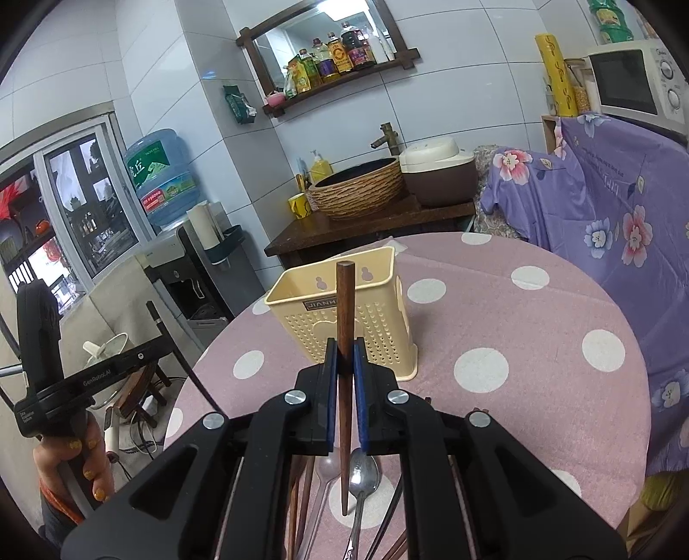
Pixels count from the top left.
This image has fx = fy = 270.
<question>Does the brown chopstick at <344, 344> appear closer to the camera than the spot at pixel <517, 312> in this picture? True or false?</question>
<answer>True</answer>
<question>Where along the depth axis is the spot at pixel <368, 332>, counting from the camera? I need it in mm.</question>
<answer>272mm</answer>
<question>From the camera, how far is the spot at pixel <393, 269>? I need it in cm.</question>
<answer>24.2cm</answer>
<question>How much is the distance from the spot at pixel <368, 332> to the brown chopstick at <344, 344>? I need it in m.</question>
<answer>0.166m</answer>
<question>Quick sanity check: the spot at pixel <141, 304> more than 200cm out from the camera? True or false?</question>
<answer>False</answer>
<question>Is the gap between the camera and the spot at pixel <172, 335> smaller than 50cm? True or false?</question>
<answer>False</answer>
